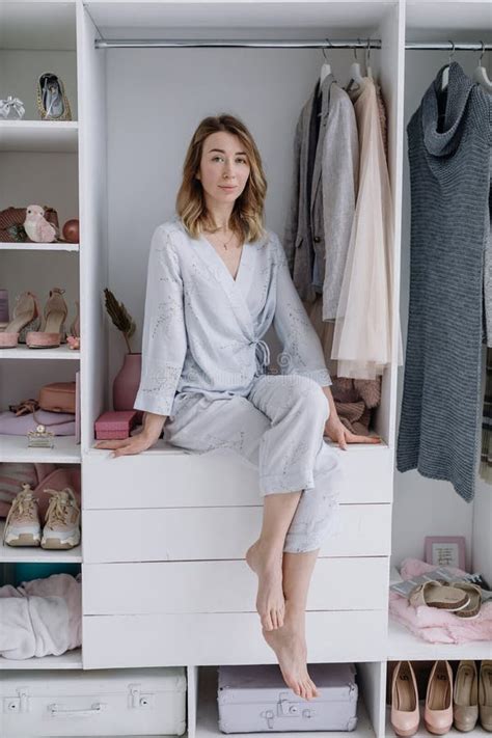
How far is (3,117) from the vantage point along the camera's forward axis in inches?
90.4

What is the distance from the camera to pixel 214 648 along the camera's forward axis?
2.36m

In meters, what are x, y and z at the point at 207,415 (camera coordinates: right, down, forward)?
(-0.10, 0.12, 2.29)

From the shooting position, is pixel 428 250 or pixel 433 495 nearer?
pixel 428 250

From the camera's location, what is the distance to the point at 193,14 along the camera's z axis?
2.29 m

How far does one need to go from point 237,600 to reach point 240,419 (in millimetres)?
486

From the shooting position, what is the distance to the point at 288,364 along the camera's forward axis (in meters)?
2.48

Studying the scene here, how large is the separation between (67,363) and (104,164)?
63 centimetres

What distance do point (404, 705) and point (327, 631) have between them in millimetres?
361

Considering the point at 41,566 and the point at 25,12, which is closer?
the point at 25,12

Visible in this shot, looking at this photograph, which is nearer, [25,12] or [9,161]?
[25,12]

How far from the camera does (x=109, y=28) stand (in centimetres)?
255

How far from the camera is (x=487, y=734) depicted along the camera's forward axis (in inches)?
97.2

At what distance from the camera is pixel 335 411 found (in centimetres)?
238

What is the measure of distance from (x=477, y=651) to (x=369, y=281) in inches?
42.0

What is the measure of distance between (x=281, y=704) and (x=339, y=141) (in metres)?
1.53

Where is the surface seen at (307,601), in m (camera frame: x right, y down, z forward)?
(0.16, 0.61, 2.34)

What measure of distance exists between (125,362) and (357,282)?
0.75 m

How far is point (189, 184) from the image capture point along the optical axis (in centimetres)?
241

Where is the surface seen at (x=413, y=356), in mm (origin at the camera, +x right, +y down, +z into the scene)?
(478, -36, 2539)

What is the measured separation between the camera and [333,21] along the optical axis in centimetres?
239
